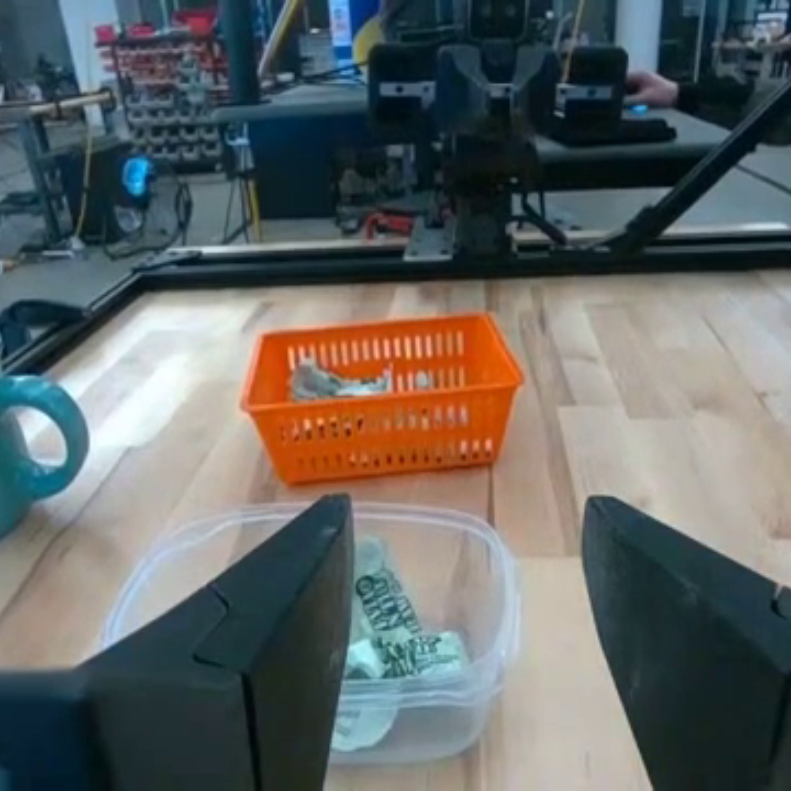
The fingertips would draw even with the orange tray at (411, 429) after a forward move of 0.269 metres.
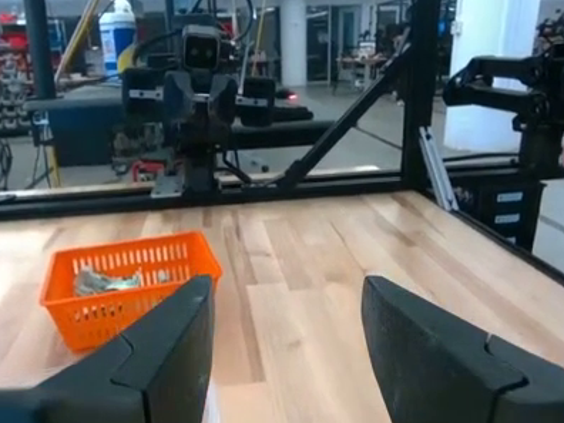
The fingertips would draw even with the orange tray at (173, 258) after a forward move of 0.345 metres.
